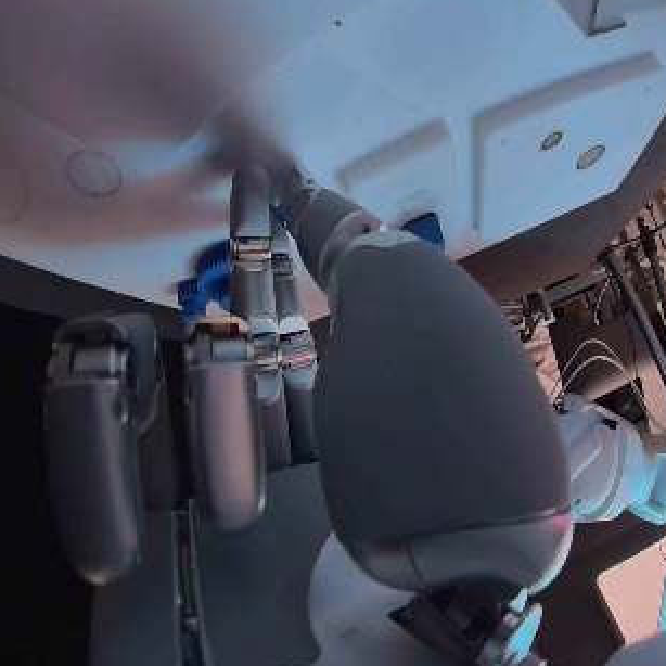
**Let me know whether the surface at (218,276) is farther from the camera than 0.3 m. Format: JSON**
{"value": false}

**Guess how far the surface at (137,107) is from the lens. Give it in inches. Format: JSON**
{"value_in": 2.4}

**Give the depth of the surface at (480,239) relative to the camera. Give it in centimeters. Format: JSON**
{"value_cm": 22.0}

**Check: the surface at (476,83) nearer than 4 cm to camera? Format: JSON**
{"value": false}

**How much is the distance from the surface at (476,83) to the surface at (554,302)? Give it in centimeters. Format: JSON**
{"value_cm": 130.1}

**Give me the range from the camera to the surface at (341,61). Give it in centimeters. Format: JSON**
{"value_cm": 7.6}

